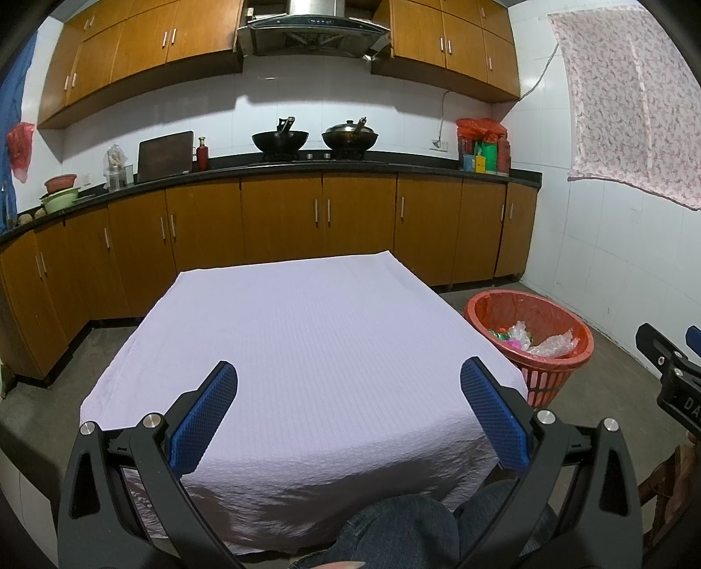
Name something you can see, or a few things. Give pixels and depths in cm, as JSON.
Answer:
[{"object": "pale lilac cloth", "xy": [307, 350], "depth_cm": 36.4}, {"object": "black counter", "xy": [307, 166], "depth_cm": 113.0}]

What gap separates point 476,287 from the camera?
1.738 meters

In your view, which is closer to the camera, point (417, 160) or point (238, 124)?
point (238, 124)

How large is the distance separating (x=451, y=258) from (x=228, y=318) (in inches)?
55.34

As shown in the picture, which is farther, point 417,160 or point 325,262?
point 417,160

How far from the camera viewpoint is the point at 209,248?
1.156 metres

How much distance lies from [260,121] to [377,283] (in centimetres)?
150.9

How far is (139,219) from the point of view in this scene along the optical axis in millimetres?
985

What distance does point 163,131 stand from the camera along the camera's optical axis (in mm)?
1260

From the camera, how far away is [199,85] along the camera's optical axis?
3.954ft

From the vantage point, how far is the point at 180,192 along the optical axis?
1012 mm

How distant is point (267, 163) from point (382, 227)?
0.683 m

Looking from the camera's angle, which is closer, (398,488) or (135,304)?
(398,488)

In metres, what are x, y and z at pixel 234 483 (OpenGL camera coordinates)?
(-0.110, -0.190, -0.188)

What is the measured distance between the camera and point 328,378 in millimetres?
316

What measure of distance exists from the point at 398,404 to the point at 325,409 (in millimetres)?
81

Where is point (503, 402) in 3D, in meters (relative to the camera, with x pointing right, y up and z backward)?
(0.051, -0.039, -0.074)

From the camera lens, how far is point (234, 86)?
50.74 inches
